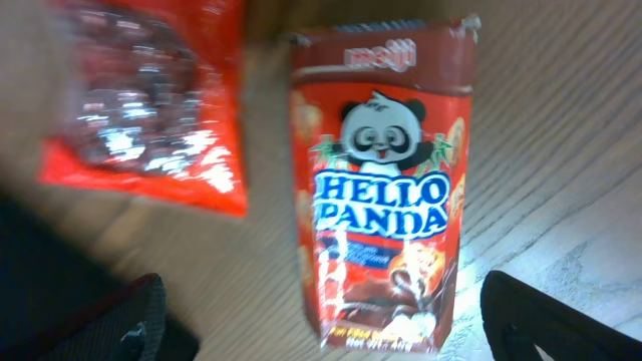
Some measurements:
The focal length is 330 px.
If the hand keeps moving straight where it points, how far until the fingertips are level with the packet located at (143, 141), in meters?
0.075 m ahead.
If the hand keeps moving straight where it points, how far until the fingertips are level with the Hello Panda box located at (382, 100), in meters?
0.048 m ahead.
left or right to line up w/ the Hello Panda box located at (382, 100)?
Easy: right.
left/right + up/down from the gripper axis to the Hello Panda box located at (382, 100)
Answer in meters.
Shift 0.023 m right and 0.048 m up.
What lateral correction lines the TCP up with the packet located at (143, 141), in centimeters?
8.3 cm left, more or less.
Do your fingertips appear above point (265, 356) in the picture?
Yes.
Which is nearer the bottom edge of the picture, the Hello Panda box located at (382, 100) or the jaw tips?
The jaw tips are closer to the bottom edge than the Hello Panda box located at (382, 100).
